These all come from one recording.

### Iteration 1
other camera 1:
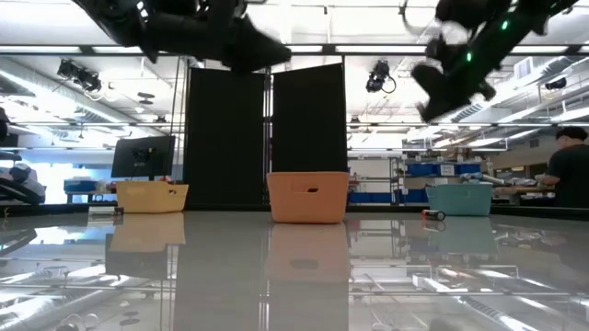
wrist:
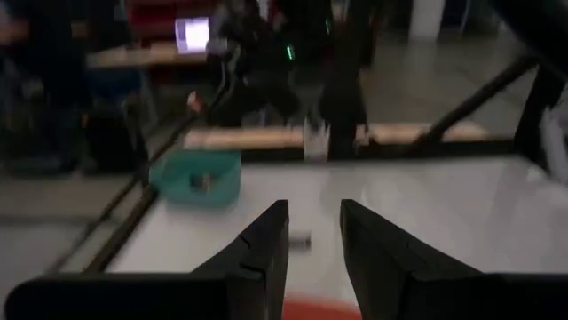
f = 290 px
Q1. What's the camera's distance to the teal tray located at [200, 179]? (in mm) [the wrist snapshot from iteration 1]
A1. 577 mm.

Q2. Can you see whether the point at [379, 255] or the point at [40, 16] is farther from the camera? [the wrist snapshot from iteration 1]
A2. The point at [40, 16].


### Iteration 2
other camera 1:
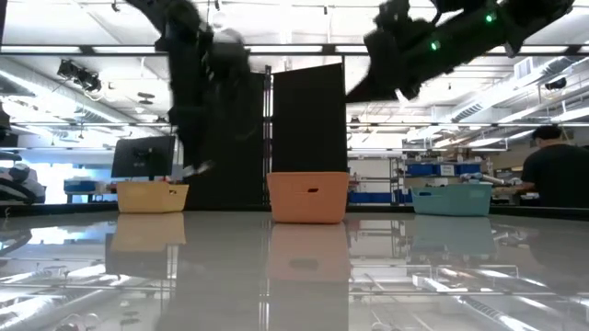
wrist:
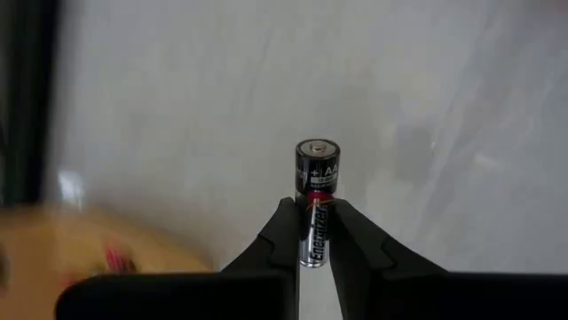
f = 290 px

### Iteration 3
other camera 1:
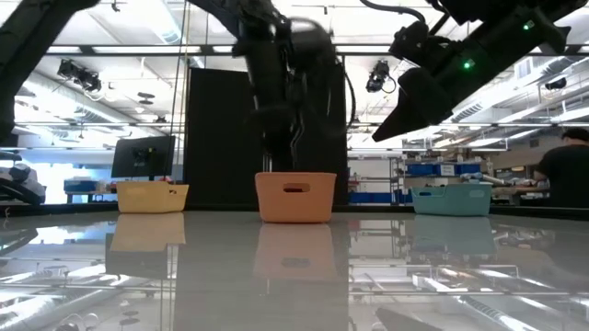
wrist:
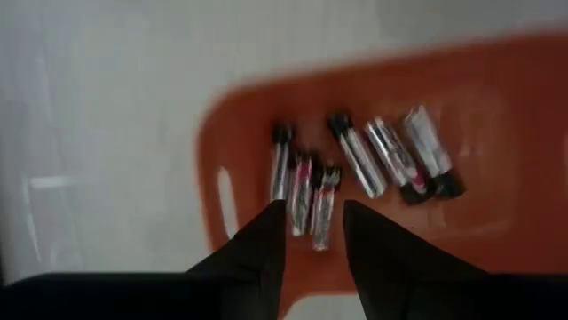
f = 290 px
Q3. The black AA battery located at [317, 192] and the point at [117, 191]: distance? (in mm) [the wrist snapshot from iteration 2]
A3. 181 mm.

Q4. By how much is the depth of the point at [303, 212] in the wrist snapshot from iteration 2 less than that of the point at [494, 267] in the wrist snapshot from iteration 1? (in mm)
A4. 266 mm.

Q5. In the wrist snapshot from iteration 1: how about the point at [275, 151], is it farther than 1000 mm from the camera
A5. No.

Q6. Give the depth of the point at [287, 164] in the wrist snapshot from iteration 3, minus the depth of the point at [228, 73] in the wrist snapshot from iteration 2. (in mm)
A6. -27 mm.

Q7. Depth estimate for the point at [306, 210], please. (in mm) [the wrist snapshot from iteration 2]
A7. 94 mm.

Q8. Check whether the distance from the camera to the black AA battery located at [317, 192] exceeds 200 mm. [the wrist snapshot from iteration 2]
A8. No.

